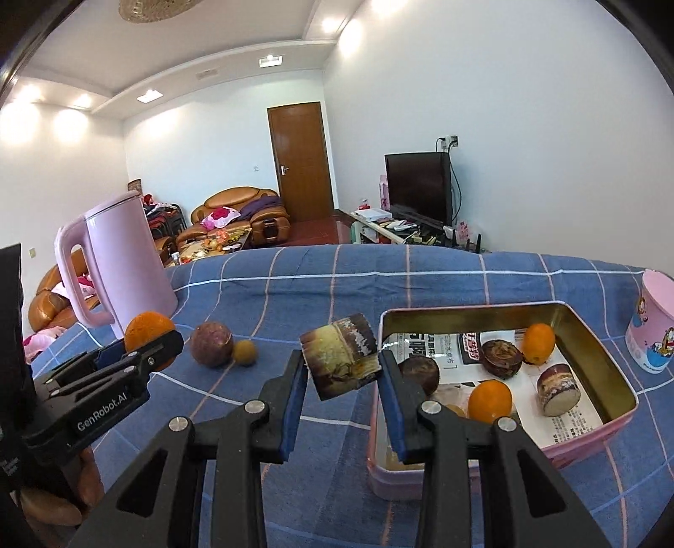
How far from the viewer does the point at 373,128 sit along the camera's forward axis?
226.4 centimetres

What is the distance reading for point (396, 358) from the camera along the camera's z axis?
23.0 cm

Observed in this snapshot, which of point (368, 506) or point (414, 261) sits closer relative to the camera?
point (368, 506)

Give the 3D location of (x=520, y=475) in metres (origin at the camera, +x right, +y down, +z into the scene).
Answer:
(0.047, 0.048, 0.042)

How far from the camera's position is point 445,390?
191 millimetres

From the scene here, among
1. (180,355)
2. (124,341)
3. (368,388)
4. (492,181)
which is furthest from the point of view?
(492,181)

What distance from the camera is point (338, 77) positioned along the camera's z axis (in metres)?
2.702

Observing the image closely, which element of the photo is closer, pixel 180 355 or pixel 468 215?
pixel 180 355

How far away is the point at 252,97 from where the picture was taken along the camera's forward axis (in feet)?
10.465

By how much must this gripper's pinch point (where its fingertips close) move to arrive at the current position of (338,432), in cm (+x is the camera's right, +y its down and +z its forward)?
(-0.2, 6.9, 4.3)

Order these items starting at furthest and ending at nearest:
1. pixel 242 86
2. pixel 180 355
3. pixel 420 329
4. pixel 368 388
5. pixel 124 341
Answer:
pixel 242 86
pixel 180 355
pixel 420 329
pixel 368 388
pixel 124 341

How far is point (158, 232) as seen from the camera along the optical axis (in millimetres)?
3112

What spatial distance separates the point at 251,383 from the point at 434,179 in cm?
154.5

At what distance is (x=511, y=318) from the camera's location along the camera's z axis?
216 mm

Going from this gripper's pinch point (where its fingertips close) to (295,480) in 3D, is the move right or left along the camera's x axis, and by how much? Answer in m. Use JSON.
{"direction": "left", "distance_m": 0.031}

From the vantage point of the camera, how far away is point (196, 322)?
0.330 metres

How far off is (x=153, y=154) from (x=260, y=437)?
485.0 cm

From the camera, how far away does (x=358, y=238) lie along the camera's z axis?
2.451 meters

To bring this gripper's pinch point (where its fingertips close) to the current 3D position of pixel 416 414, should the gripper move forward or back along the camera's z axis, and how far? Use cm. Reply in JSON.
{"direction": "back", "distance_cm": 5.4}

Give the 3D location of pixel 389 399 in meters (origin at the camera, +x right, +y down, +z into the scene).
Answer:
(0.018, 0.040, 0.088)

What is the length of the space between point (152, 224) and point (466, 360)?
4170mm

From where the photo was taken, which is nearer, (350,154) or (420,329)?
(420,329)

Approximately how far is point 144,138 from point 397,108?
4.080 metres

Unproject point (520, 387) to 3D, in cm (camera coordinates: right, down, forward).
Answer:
(15.6, 8.4, 17.2)

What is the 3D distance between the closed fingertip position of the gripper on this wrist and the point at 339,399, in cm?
8.9

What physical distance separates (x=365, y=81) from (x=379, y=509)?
304.5 centimetres

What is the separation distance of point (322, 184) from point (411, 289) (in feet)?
14.068
